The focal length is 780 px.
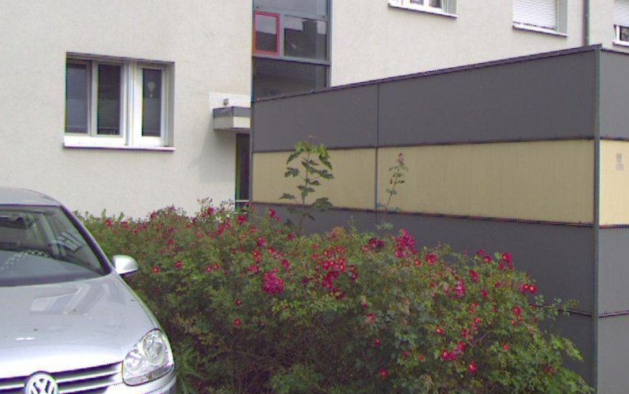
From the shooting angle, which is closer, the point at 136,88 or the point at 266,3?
the point at 136,88

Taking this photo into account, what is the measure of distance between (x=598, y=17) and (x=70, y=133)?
41.5 feet

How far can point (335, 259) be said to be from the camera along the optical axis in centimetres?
440

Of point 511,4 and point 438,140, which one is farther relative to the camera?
point 511,4

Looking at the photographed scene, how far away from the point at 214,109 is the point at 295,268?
24.6 ft

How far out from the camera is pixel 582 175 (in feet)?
16.5

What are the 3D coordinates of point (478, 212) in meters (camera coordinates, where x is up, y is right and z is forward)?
(-0.10, 1.22, 5.82)

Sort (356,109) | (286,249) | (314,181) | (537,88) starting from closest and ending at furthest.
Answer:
1. (537,88)
2. (286,249)
3. (356,109)
4. (314,181)

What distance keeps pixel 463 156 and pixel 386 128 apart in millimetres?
929

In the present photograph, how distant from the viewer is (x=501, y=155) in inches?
221

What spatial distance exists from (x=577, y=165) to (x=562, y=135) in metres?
0.22

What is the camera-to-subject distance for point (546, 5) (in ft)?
58.0

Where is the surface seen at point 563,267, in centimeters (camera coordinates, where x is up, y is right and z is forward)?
(-44, 163, 516)

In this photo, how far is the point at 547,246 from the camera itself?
17.3 ft

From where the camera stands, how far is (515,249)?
5.50 m

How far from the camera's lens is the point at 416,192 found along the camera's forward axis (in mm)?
6378

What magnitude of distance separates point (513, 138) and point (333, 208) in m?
2.23

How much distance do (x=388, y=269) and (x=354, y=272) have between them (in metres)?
0.33

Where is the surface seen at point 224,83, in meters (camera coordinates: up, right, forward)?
(1.81, -1.49, 12.76)

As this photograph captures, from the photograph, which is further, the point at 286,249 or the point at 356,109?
the point at 356,109

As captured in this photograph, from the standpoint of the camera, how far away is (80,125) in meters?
11.7

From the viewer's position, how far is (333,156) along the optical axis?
24.1ft

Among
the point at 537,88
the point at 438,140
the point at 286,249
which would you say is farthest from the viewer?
the point at 438,140
